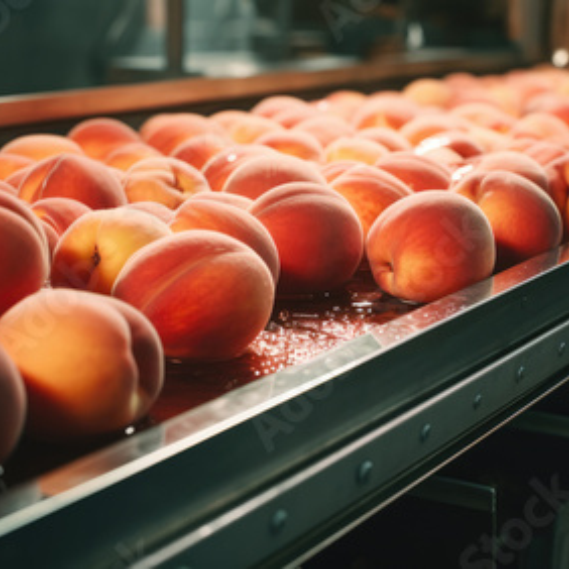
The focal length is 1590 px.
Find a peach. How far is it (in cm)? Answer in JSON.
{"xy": [81, 362], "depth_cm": 66.6}
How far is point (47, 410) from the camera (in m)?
0.663
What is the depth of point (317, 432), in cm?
72.0
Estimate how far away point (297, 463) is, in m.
0.707
